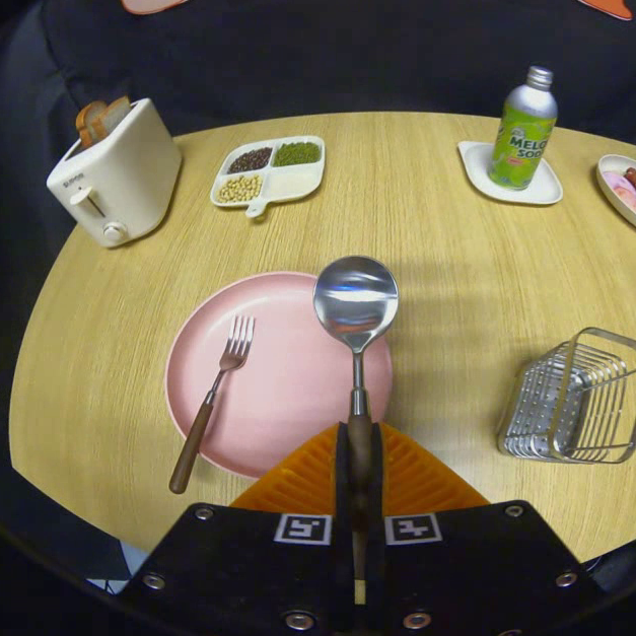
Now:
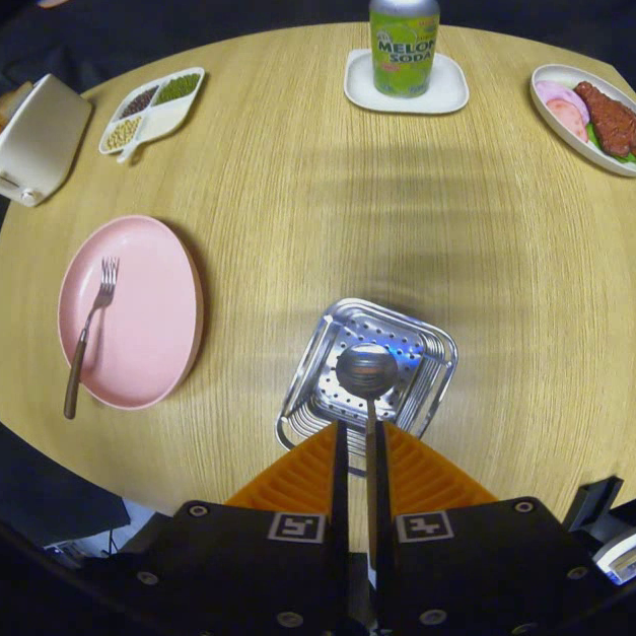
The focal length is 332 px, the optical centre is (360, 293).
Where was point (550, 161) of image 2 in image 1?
[624, 239]
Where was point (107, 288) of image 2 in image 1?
[235, 350]
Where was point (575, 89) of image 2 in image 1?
[625, 176]
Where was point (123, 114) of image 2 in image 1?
[232, 169]
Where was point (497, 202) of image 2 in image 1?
[601, 274]
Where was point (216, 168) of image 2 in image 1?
[366, 240]
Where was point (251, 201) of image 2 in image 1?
[412, 272]
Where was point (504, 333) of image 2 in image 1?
[626, 371]
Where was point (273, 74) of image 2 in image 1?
[393, 159]
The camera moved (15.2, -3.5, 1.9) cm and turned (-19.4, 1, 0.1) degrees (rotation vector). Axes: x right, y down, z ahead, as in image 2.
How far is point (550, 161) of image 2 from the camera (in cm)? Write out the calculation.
Same point in image 1: (624, 239)
Lens distortion: too large to triangulate
Depth: about 27.7 cm
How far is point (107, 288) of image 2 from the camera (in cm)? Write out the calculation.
Same point in image 1: (235, 350)
Lens distortion: too large to triangulate
Depth: about 28.4 cm
